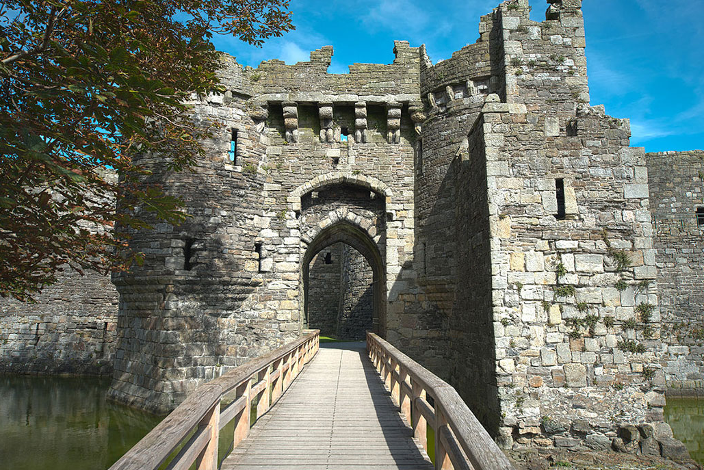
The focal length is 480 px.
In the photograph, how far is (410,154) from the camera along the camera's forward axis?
11694mm

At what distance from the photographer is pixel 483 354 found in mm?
7757

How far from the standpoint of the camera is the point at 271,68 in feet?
38.3

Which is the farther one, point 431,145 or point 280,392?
point 431,145

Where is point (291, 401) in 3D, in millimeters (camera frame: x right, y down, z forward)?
(-796, 2206, 6317)

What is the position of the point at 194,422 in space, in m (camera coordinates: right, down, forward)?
(-0.94, 1.12, 2.86)

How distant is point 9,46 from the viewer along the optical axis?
4.38 meters

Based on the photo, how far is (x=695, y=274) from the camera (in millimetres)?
13572

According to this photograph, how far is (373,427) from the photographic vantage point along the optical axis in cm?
507

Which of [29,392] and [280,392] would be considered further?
[29,392]

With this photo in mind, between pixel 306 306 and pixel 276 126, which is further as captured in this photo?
pixel 306 306

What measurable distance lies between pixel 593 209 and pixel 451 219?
3170 mm

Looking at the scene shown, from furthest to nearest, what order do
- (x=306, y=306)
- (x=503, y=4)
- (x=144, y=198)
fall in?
1. (x=306, y=306)
2. (x=503, y=4)
3. (x=144, y=198)

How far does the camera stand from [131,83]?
14.4 feet

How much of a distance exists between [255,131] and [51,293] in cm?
1055

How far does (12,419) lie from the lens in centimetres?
1097

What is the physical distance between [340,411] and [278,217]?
20.7 ft

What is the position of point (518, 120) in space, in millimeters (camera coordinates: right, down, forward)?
(2718, -1872, 7783)

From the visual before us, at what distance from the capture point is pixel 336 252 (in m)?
25.1

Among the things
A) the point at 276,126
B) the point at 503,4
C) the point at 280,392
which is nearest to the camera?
the point at 280,392

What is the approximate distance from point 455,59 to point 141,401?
10065 mm

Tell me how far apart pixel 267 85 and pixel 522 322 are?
26.5 ft

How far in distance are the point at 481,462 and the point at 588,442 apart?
18.7ft
